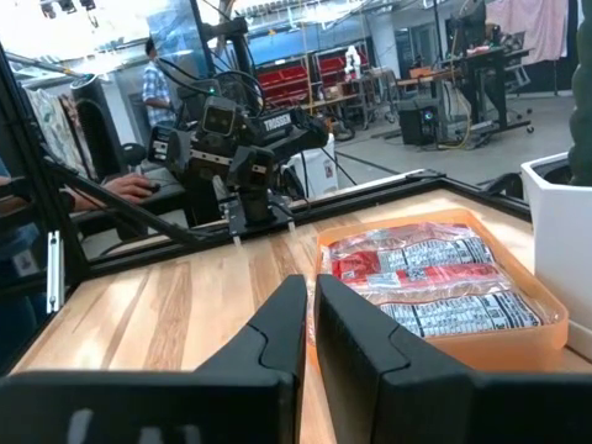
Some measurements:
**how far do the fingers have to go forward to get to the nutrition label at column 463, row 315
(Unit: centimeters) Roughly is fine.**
16 cm.

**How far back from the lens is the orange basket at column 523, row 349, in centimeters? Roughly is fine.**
27 cm.

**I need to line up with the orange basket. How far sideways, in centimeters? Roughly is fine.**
Right by 16 cm.

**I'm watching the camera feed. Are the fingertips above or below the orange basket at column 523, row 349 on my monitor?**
Above.

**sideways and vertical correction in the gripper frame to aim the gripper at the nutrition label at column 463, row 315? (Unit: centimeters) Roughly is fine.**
Right by 13 cm / down by 11 cm.

